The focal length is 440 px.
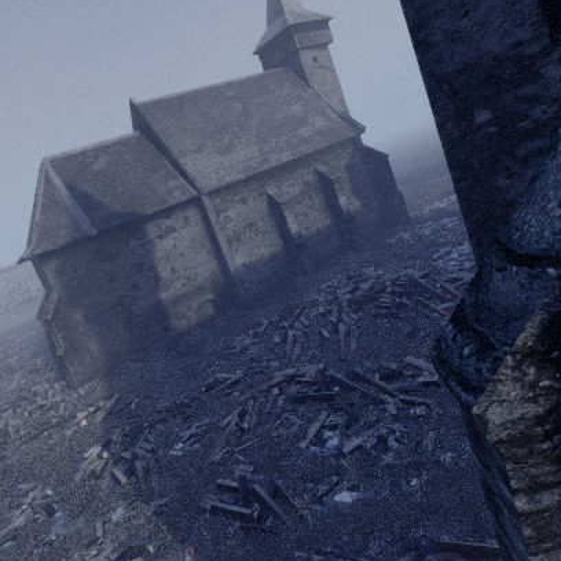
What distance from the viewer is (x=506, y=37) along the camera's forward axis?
471cm

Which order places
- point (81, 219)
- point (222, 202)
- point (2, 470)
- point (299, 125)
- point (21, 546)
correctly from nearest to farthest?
point (21, 546) → point (2, 470) → point (81, 219) → point (222, 202) → point (299, 125)

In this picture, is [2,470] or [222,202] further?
[222,202]

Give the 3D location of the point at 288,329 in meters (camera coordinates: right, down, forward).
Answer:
(0.20, 1.88, 17.58)

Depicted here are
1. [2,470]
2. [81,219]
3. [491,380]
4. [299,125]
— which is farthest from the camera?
[299,125]

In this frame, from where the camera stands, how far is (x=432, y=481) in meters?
8.40

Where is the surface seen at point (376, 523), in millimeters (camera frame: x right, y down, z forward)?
(1576, 4143, 7955)

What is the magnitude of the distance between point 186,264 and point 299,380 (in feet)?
39.9

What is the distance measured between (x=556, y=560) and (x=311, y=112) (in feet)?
100.0

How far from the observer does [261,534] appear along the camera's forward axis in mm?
8188

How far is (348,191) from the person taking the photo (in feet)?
98.2

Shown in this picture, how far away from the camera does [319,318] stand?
18453mm

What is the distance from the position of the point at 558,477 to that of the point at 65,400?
21.9 metres

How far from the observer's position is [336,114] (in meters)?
30.9

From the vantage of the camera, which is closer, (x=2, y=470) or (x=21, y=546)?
(x=21, y=546)

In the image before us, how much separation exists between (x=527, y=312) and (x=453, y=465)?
7422 mm

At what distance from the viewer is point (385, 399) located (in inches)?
455

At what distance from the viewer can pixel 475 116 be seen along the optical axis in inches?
206

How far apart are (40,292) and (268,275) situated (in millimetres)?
52734

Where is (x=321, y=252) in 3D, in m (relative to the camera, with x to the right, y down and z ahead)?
(2.38, -1.84, 28.27)

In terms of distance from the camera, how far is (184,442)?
12910mm

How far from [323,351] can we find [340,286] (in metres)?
7.63
